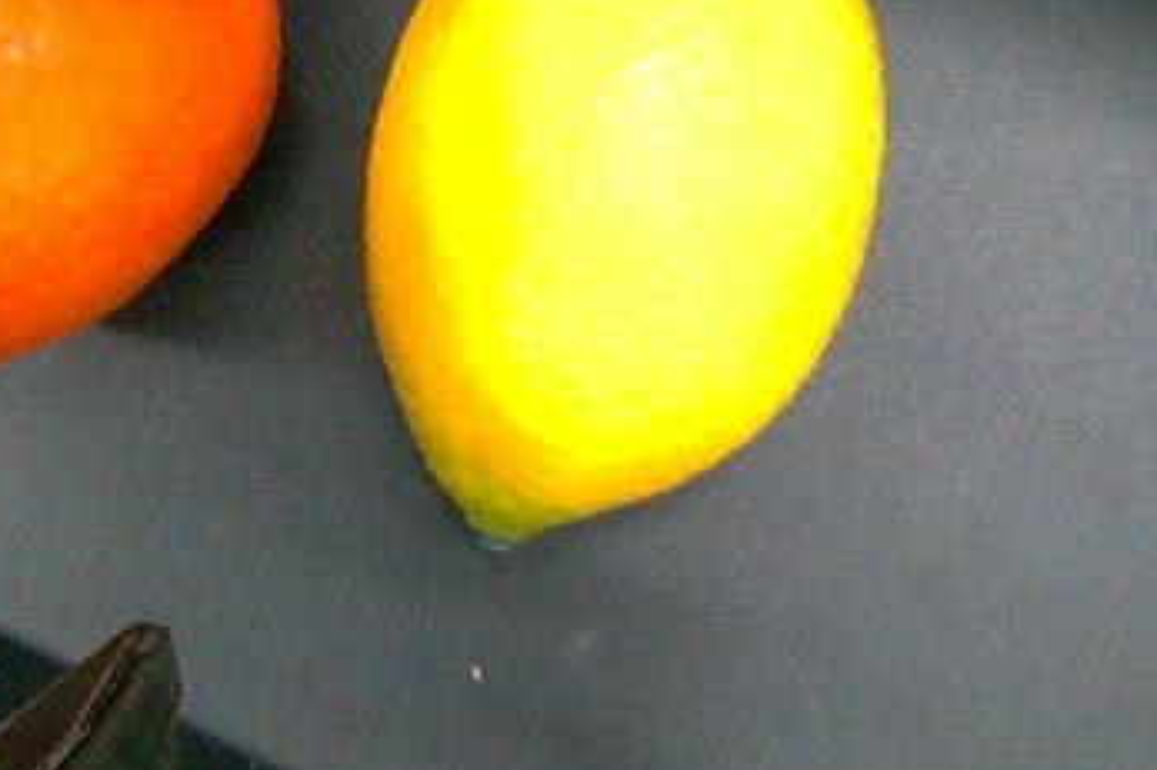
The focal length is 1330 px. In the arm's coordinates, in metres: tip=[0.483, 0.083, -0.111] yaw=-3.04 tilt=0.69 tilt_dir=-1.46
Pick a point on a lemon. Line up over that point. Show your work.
Lemon: pixel (621, 165)
Going straight down, the gripper lands at: (649, 639)
Error right in the picture ≈ -0.006 m
Error up in the picture ≈ 0.051 m
Picture right, in the arm's axes = (cos(yaw), sin(yaw)) = (cos(-3.04), sin(-3.04)) = (-0.995, -0.101)
Picture up, in the arm's axes = (-sin(yaw), cos(yaw)) = (0.101, -0.995)
Move = error right · picture right + error up · picture up = -0.006 · (-0.995, -0.101) + 0.051 · (0.101, -0.995) = (0.011, -0.050) m
New position = tip + move = (0.483, 0.083) + (0.011, -0.050) = (0.494, 0.033) m
Distance to move = √(0.011² + (-0.050)²) = 0.051 m
Lined up before the move (within 0.02 m)? 0.051 ≥ 0.02, so no
